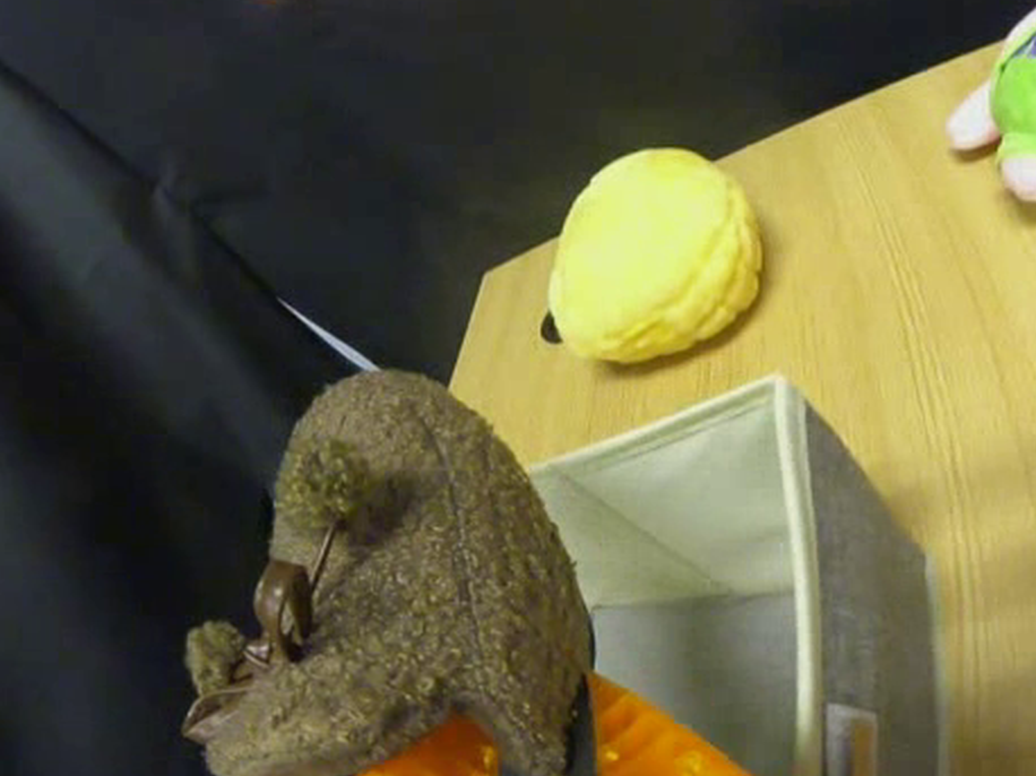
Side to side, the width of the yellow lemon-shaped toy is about 0.14 m.
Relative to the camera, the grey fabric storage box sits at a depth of 0.33 m.
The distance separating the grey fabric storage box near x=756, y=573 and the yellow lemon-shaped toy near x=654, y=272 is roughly 0.23 m.
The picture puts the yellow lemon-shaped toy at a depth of 0.46 m.
